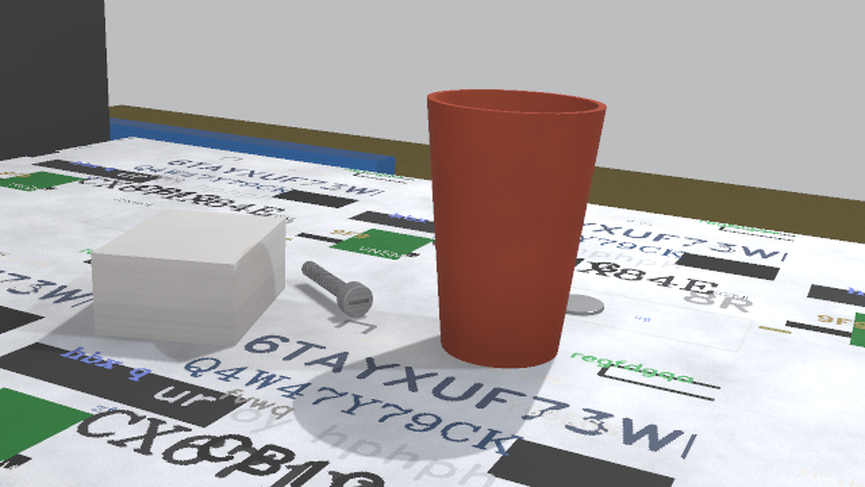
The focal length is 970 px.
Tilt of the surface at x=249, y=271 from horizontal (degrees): 90
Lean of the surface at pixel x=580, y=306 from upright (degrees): 88
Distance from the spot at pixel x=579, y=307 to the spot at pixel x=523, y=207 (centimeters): 11.0
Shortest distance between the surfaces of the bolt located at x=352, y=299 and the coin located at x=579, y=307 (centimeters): 8.7
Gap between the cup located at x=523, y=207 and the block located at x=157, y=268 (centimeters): 7.8
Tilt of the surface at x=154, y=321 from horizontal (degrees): 90
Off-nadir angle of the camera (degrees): 74
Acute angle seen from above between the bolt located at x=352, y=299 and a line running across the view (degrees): 59
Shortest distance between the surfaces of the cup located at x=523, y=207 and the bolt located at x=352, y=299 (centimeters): 3.8
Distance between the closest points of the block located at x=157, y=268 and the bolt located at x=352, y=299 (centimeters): 0.9
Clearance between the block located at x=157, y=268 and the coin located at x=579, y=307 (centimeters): 12.9
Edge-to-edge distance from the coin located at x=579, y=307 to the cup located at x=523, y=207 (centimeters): 3.1
